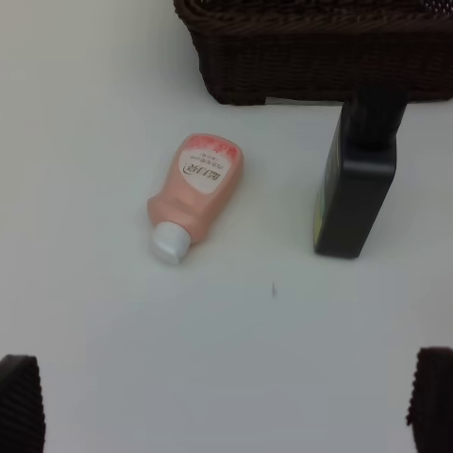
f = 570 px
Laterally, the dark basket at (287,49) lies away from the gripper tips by 61 mm to the right.
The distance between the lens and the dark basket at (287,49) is 467 mm.
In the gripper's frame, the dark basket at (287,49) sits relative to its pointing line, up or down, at 28 mm up.
